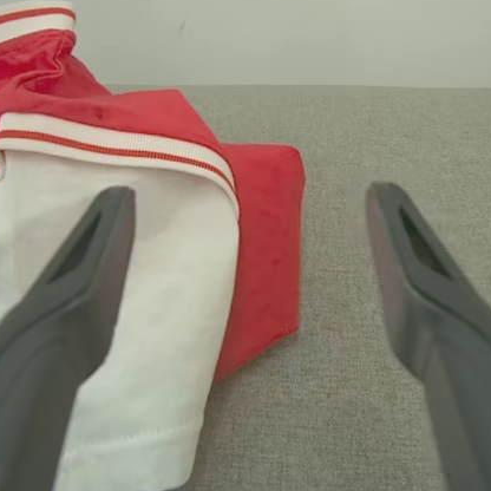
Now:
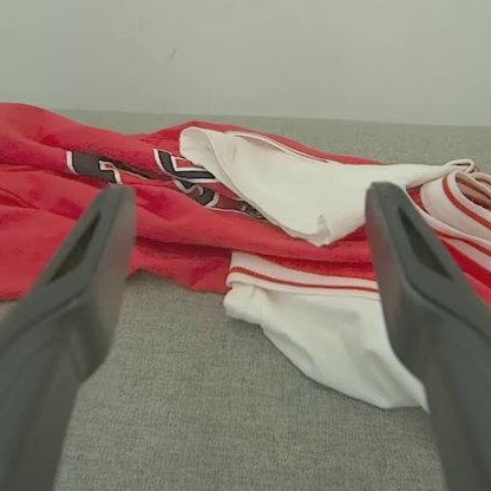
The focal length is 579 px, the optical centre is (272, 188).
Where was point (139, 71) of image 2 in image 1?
[149, 47]
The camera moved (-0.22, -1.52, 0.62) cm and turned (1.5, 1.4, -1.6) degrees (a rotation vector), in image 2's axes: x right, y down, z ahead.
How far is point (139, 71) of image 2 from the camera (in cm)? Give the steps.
Same point in image 1: (149, 47)
Lens distortion: small
Without the rotation = (149, 47) rotated by (-1.5, -1.4, 1.6) degrees = (139, 59)
Disparity in y = 59 - 71 = -12 px
Pixels from centre = 59 - 188 = -129 px
Depth = (focal length * move down - pixels from centre * move ahead) / disparity = (579 * (-1.52) - (-129) * 0.62) / (-12) = (-880.08 - (-79.98)) / (-12) = -800.1 / (-12) = 66.7 cm
